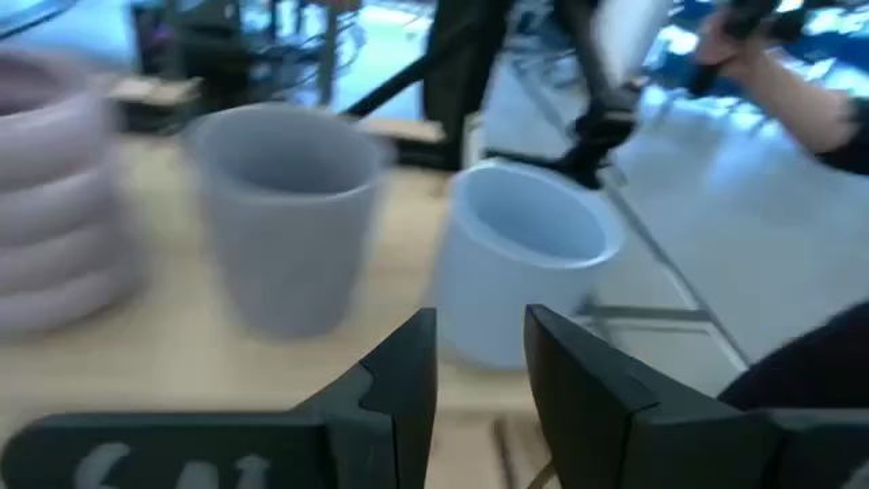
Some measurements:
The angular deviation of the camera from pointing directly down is 52 deg.
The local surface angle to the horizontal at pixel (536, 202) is 73 deg.
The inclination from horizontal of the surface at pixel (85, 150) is 84 deg.
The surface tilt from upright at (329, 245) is 4 deg.
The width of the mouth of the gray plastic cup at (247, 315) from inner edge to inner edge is 0.08 m.
